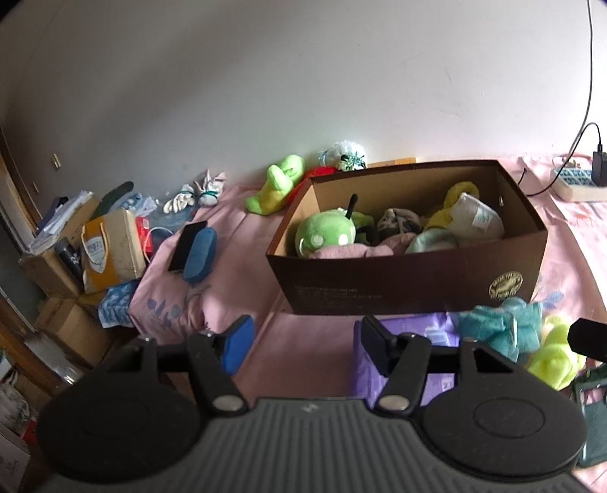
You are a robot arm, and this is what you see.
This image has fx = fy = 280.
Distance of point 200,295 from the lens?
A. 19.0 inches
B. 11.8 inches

A

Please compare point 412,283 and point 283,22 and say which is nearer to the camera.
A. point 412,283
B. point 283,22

A

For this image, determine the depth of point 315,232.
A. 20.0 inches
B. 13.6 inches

B

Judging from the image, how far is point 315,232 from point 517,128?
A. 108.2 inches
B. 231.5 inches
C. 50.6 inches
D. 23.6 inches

D

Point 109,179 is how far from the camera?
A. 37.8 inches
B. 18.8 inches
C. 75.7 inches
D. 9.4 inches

A

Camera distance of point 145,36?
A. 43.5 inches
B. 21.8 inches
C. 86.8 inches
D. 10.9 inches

B

